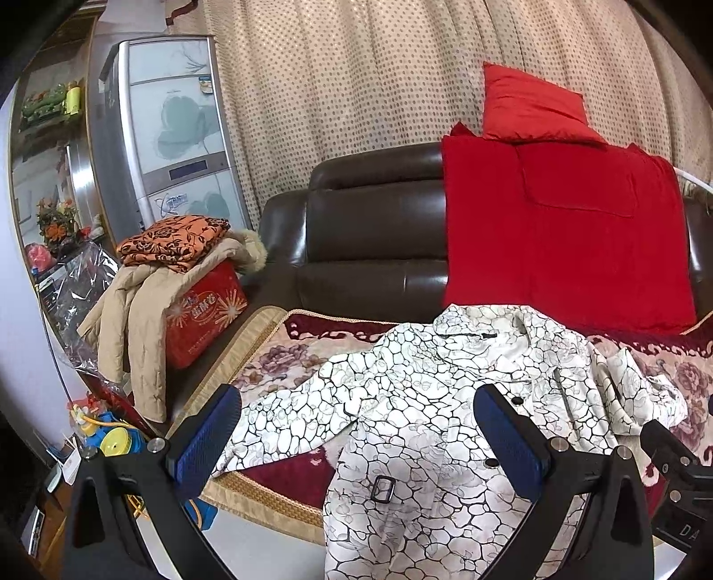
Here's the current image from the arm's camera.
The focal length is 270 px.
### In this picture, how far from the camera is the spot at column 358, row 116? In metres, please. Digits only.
0.830

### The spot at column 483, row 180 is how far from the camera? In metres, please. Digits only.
0.626

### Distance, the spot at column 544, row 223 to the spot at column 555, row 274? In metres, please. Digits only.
0.136

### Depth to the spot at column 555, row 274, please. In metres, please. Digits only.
0.554

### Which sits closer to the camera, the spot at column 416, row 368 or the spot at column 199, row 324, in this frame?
spot at column 416, row 368

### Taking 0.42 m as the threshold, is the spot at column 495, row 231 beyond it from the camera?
Yes

